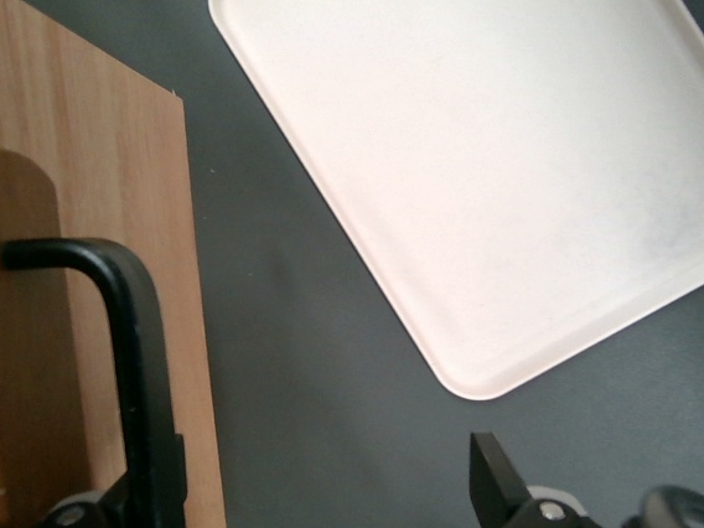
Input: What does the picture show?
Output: A white tray with rounded corners lies on a dark grey surface beside a wooden board or box, with black gripper parts at the left and bottom edges.
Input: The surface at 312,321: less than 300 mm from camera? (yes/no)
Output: no
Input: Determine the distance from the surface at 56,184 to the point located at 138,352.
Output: ~65 mm
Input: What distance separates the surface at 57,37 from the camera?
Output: ~147 mm
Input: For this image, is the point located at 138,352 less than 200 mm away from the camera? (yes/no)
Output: yes
